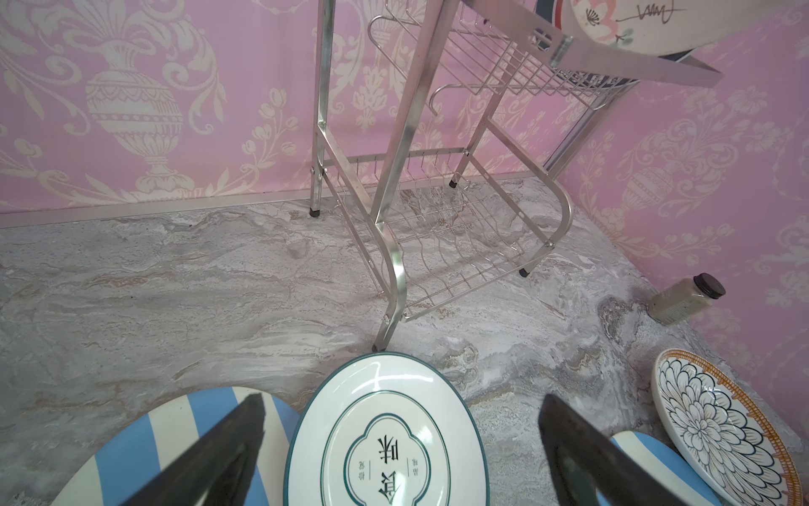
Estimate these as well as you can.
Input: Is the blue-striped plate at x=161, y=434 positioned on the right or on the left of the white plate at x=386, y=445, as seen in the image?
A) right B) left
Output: B
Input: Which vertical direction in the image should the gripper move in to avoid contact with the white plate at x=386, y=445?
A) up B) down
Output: A
